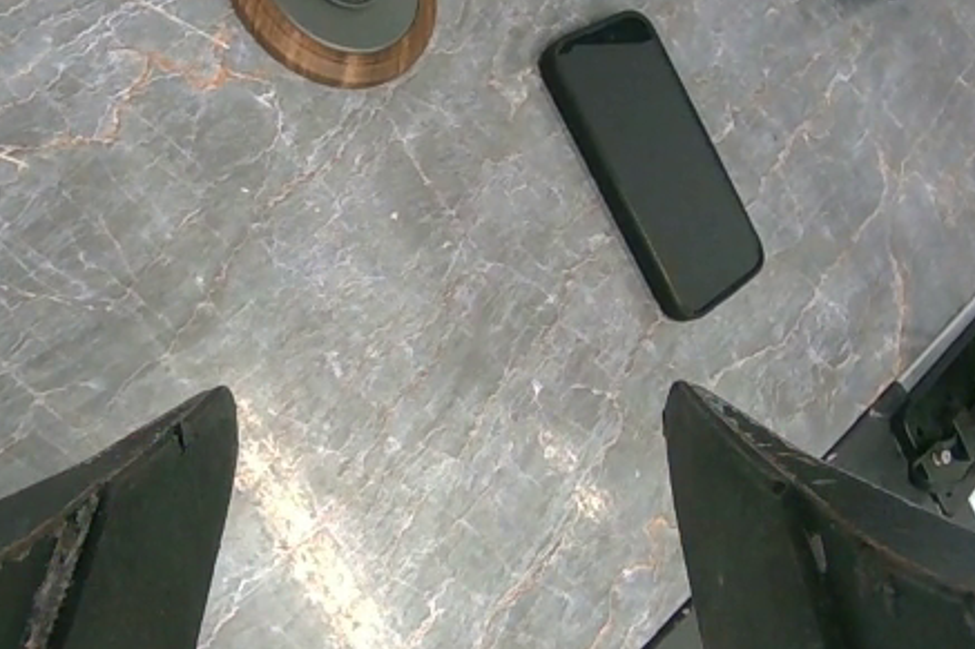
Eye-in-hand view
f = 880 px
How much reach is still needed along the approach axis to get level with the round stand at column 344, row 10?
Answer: Close to 23.3 cm.
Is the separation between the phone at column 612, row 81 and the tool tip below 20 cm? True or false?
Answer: false
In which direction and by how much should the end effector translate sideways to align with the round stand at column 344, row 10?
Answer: For the round stand at column 344, row 10: 4.4 cm to the left.
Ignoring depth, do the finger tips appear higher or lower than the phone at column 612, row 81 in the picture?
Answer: The finger tips are lower in the picture.
